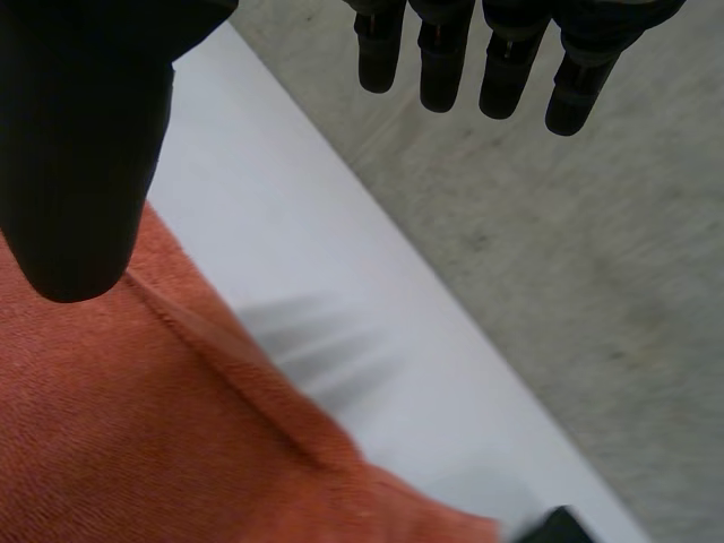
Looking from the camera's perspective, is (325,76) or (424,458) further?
(325,76)

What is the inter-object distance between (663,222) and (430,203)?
26.5 cm

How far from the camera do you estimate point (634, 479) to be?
50.3 centimetres

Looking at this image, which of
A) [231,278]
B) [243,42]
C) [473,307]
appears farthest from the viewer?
[243,42]

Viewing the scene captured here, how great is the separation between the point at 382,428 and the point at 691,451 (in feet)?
1.148

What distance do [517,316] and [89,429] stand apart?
1.515 feet

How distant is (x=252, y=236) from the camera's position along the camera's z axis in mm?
442

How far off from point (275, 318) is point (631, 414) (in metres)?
0.413

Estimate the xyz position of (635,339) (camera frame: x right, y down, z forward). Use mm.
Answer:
(308, 80, 491)

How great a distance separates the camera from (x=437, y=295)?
0.565m

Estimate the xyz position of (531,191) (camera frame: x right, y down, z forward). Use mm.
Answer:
(208, -91, 535)

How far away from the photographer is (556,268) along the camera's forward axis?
526 mm

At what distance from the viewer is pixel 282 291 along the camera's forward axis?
1.381 feet

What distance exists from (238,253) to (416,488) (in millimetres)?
257

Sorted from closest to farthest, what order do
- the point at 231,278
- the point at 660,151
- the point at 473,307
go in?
the point at 231,278 < the point at 660,151 < the point at 473,307

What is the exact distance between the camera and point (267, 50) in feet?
2.356

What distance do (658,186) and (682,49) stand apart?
14.0 centimetres

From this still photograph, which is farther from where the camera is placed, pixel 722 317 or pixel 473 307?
pixel 473 307

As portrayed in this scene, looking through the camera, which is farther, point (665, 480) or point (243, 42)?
point (243, 42)

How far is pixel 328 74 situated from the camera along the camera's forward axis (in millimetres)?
665

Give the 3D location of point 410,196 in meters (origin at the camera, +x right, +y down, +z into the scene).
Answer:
(0.071, -0.098, 0.612)

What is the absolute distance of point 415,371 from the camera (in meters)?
0.461

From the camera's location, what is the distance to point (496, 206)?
0.556m
